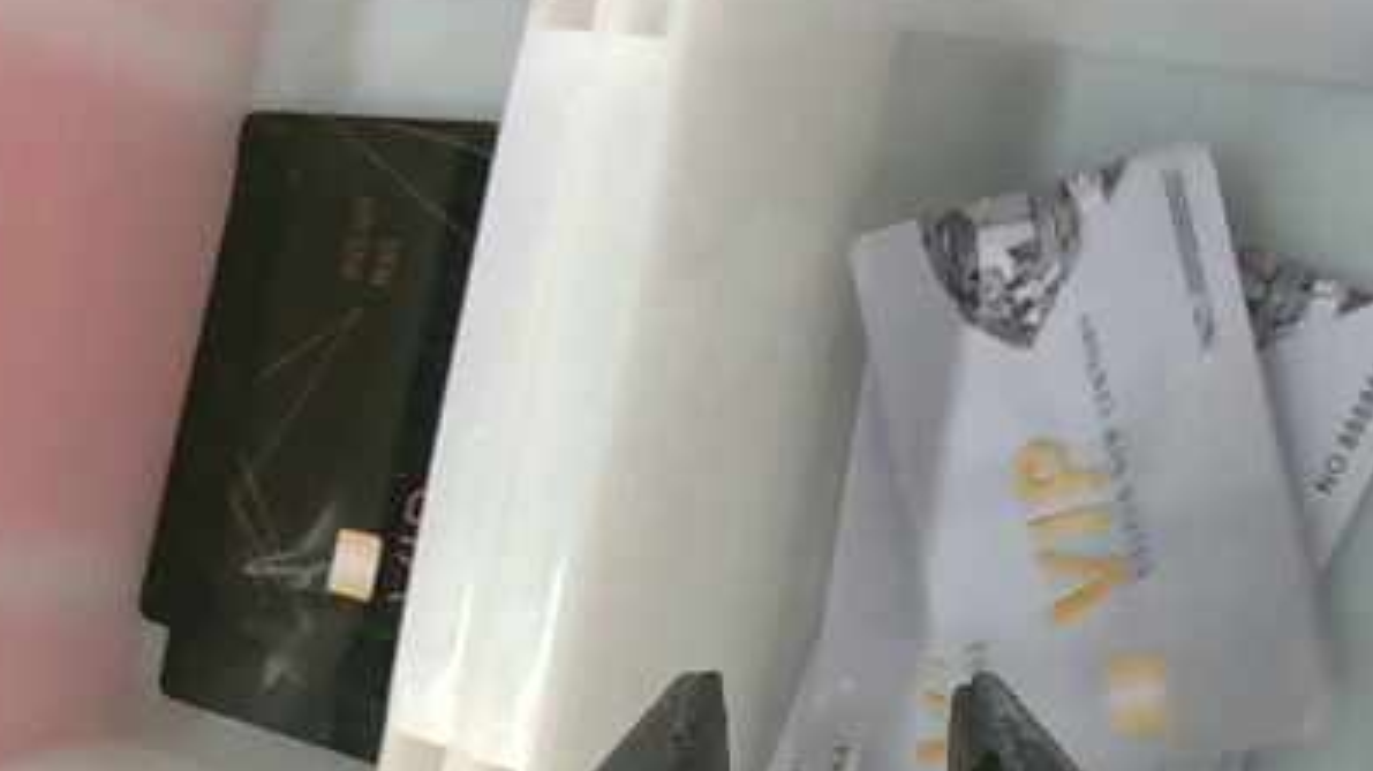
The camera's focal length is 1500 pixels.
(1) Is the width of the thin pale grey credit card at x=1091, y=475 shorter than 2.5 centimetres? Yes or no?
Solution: no
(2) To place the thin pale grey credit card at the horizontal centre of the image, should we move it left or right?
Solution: left
